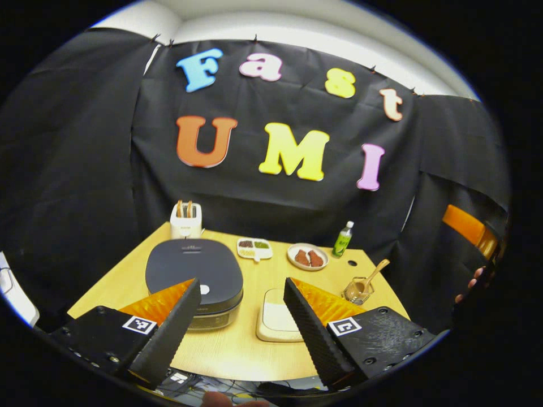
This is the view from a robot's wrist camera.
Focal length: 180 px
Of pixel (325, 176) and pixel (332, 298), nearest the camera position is pixel (332, 298).
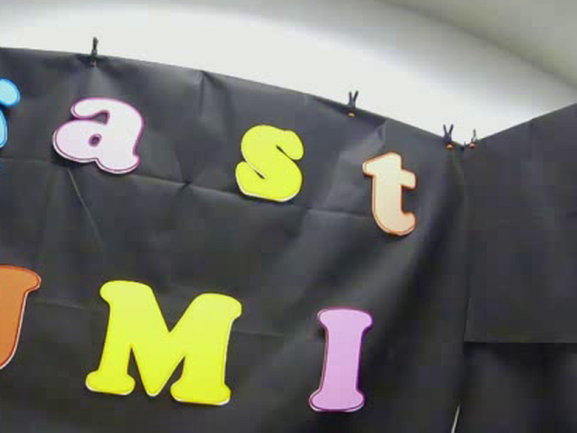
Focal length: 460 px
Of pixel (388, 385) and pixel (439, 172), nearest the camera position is pixel (388, 385).
